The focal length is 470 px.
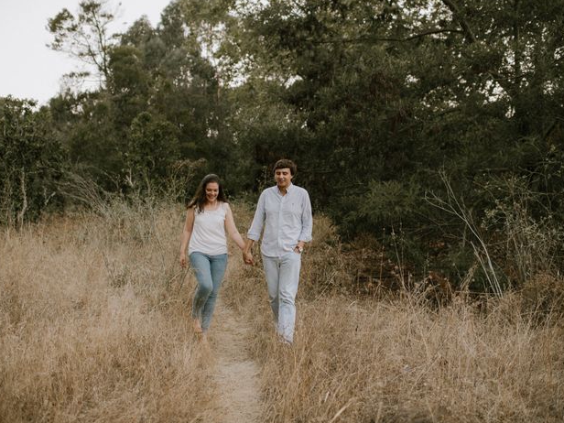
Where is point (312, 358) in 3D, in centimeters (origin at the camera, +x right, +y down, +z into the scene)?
(27, 127, 405)

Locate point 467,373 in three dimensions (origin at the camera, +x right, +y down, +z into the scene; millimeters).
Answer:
(1423, 1241, 3595)

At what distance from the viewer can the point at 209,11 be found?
48.4 feet

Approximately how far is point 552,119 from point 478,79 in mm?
1230

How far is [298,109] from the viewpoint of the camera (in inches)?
343

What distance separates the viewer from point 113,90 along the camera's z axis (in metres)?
22.0

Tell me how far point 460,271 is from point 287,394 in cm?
370

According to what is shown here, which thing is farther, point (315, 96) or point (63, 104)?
point (63, 104)

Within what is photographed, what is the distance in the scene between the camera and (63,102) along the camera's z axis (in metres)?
23.7

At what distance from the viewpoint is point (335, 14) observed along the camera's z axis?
10.00 m

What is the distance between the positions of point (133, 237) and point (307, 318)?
462 cm

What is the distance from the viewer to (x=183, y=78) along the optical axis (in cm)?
2631

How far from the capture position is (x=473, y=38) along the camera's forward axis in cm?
780

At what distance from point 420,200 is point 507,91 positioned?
2.10 m

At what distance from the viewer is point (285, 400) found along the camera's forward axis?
343 cm

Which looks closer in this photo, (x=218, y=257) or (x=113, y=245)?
(x=218, y=257)

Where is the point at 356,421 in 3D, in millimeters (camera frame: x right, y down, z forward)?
(497, 1399, 3121)

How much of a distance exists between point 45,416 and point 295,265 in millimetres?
2431

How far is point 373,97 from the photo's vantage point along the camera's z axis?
7.58 metres

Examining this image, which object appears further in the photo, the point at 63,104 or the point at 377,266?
the point at 63,104

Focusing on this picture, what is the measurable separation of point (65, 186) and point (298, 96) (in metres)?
6.18

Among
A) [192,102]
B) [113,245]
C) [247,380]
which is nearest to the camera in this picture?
[247,380]

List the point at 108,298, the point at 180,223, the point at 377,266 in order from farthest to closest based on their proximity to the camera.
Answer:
the point at 180,223
the point at 377,266
the point at 108,298
